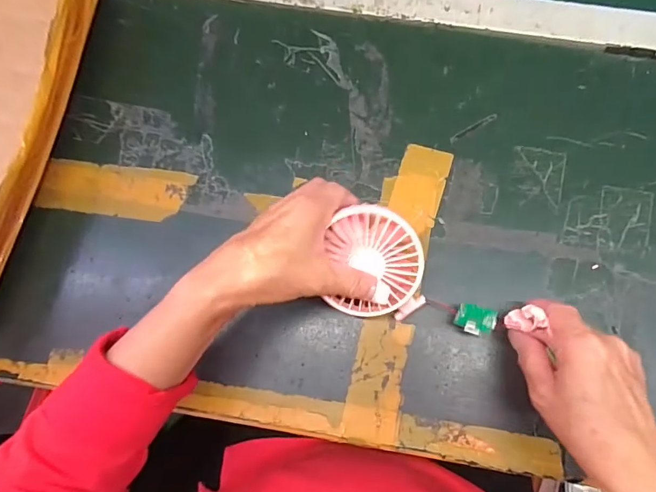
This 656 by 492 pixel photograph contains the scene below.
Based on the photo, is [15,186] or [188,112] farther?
[188,112]

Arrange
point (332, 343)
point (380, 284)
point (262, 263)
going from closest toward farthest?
point (262, 263), point (380, 284), point (332, 343)

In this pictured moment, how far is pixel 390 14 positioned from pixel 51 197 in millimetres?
363

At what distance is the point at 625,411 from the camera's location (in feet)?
0.758

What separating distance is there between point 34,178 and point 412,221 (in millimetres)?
335

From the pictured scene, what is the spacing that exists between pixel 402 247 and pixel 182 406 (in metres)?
0.224

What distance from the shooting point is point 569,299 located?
349 mm

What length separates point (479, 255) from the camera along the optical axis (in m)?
0.367

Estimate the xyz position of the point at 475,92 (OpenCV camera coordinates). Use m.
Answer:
(0.143, -0.146, 0.403)

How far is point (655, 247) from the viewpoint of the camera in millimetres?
348

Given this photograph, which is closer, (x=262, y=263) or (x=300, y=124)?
(x=262, y=263)

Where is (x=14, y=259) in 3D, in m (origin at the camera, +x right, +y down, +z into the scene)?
(-0.274, 0.014, 0.411)

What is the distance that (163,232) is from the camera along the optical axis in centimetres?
40.7

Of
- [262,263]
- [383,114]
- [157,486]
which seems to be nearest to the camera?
[262,263]

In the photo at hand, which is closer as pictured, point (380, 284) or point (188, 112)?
point (380, 284)

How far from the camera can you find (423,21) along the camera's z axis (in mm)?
422

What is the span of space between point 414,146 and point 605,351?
0.238 m

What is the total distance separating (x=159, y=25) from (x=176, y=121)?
0.105 m

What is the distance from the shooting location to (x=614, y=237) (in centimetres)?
35.6

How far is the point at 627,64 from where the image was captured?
0.389m

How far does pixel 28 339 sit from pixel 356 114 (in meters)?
0.352

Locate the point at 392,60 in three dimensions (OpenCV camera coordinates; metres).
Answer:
(0.065, -0.179, 0.420)

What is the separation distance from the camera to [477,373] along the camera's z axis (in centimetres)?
34.6
